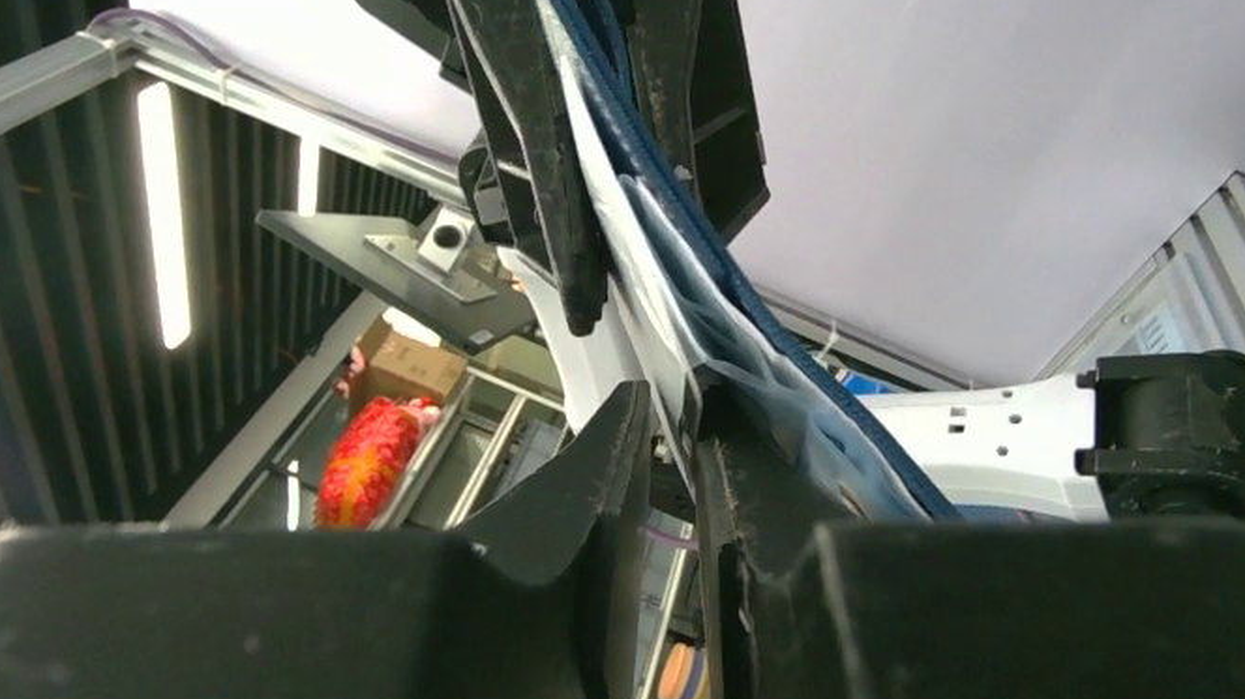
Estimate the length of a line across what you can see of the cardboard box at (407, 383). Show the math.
Physical size ≈ 45.1 cm
Opposite edges: (366, 364), (445, 402)
Size in pixels = √((445 − 366)² + (402 − 364)²) = 88 px
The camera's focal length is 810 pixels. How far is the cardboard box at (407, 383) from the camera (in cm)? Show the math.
Depth = focal length × physical size / size in pixels = 810 × 45.1 / 88 = 415.1 cm
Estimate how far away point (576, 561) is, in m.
0.067
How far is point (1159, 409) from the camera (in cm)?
36.9
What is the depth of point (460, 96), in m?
0.712
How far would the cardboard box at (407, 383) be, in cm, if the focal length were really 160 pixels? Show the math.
Depth = focal length × physical size / size in pixels = 160 × 45.1 / 88 = 82.0 cm
